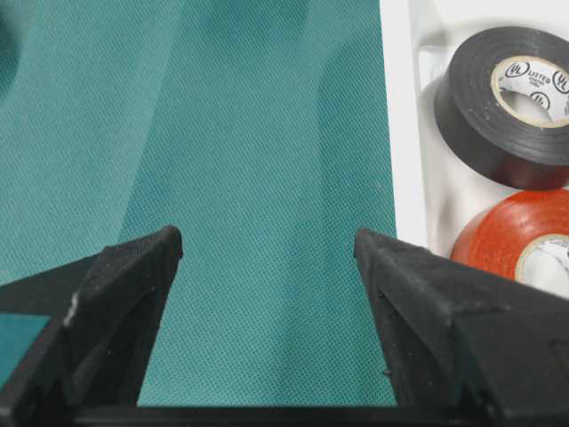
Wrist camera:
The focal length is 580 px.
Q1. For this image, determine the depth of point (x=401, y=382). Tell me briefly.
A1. It's 128 mm away.

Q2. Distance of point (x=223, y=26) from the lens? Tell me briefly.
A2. Point (x=223, y=26) sits about 255 mm away.

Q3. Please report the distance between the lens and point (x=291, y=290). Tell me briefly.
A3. Maybe 230 mm.

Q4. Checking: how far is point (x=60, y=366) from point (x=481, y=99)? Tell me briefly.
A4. They're about 189 mm apart.

